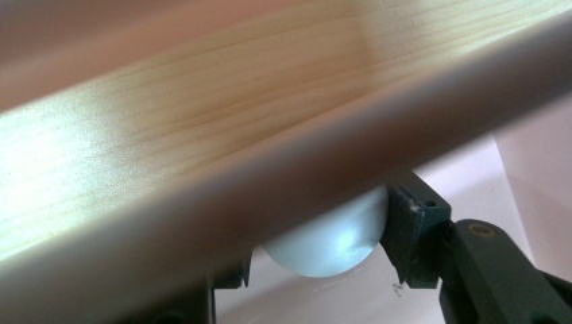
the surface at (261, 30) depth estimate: 13.3 centimeters
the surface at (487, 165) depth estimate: 15.6 centimeters
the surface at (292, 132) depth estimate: 12.4 centimeters
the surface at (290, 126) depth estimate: 12.4 centimeters
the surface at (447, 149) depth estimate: 15.0 centimeters
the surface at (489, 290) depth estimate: 5.1 centimeters
